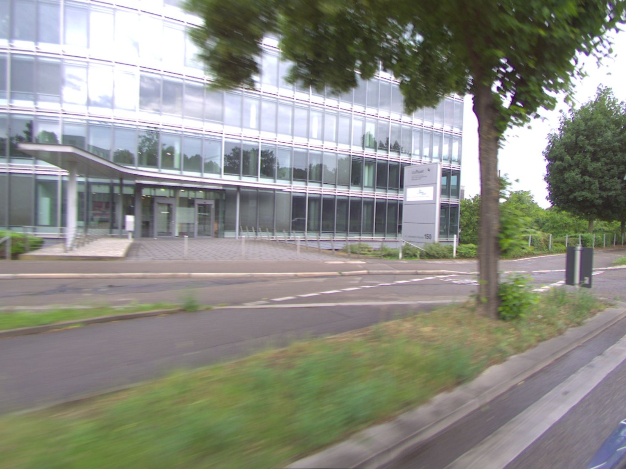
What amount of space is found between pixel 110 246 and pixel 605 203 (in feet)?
109

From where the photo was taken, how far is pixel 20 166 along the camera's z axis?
79.9ft

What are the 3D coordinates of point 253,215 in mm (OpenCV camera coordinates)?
(-4571, -1410, 29942)

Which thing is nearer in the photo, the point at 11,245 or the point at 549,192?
the point at 11,245

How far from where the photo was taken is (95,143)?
2933 cm

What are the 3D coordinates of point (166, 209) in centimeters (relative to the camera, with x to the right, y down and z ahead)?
(-1057, -174, 2833)

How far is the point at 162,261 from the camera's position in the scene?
47.7ft

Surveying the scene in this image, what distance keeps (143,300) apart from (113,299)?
72 centimetres

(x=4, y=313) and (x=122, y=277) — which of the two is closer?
(x=4, y=313)

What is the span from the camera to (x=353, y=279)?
11.3 metres

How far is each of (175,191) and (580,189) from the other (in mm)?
30070

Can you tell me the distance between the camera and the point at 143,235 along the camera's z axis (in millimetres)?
25331

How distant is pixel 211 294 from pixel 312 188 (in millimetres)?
24146

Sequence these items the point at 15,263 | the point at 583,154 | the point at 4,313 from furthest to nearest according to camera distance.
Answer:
the point at 583,154 → the point at 15,263 → the point at 4,313

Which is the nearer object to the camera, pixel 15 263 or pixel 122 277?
pixel 122 277

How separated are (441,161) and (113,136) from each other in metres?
20.6

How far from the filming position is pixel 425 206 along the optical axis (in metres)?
20.4

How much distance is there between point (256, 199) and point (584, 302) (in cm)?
2556

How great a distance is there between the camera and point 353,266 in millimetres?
13797

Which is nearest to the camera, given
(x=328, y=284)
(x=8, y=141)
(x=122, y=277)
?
(x=328, y=284)

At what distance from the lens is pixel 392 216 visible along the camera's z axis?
123 ft

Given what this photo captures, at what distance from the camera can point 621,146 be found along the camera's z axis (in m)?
27.4

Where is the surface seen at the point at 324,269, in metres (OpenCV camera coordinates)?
(0.41, 1.12, 13.12)
